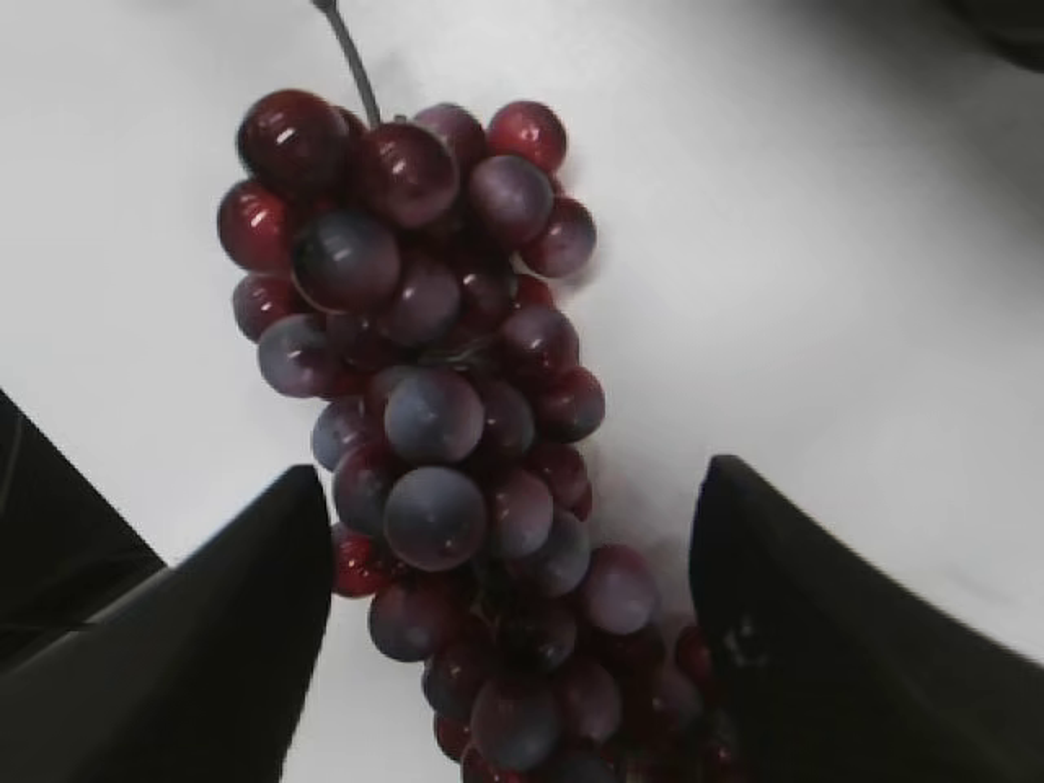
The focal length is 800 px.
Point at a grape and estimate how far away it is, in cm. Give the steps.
Pixel: (346, 253)
Edges: (294, 261), (398, 261)
Apparent size = 398 - 294 = 104 px
Physical size ≈ 1.5 cm
Depth = focal length × physical size / apparent size = 800 × 1.5 / 104 = 11.5 cm
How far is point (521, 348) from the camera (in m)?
0.141
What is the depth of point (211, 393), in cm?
19.9
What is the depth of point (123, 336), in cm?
19.8
